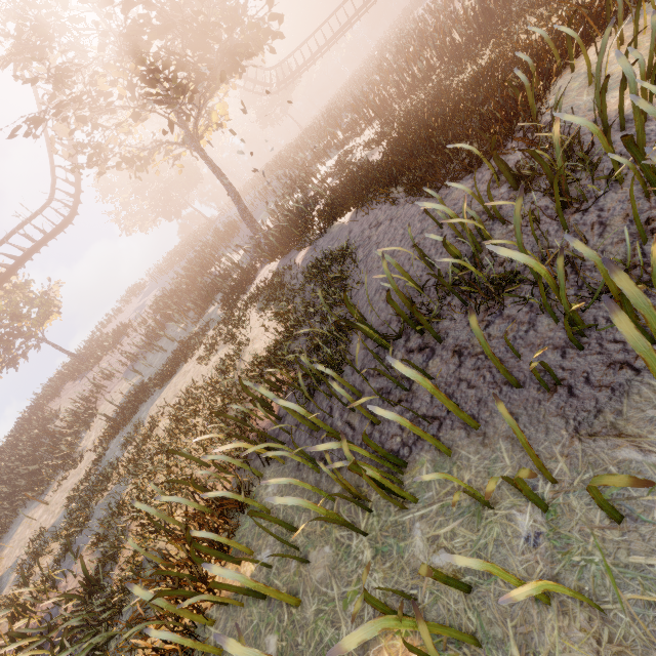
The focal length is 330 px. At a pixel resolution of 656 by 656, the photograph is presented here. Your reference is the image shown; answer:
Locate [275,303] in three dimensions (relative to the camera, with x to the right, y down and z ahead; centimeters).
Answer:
(-156, -71, 969)

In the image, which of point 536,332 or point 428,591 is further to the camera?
point 536,332

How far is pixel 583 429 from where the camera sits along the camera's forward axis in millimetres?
2311

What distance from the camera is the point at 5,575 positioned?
12.5 meters

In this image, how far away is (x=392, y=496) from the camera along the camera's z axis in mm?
3107

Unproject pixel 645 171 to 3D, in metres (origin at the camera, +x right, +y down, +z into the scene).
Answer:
(2.69, -1.33, 2.79)

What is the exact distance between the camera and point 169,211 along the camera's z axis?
147 feet

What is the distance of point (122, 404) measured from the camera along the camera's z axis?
17.1 meters

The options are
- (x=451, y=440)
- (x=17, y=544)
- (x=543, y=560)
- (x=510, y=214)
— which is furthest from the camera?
(x=17, y=544)

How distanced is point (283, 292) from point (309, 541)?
7191 mm

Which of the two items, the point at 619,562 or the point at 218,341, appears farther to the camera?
the point at 218,341

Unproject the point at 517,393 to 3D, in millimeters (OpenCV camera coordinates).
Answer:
(1638, 564, 2842)

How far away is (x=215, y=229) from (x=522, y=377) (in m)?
28.3

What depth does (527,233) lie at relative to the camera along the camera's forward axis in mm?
4031

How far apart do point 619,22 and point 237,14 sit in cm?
1234

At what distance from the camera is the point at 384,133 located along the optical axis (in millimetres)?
14328

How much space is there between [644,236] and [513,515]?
257 centimetres

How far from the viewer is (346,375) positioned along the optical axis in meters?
4.99

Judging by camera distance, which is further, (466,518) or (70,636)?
(70,636)

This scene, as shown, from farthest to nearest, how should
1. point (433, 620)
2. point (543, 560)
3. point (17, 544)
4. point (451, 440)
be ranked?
point (17, 544) → point (451, 440) → point (433, 620) → point (543, 560)

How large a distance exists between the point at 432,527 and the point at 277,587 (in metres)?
1.92

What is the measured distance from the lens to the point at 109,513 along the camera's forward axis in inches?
336

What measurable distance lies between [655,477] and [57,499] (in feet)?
63.9
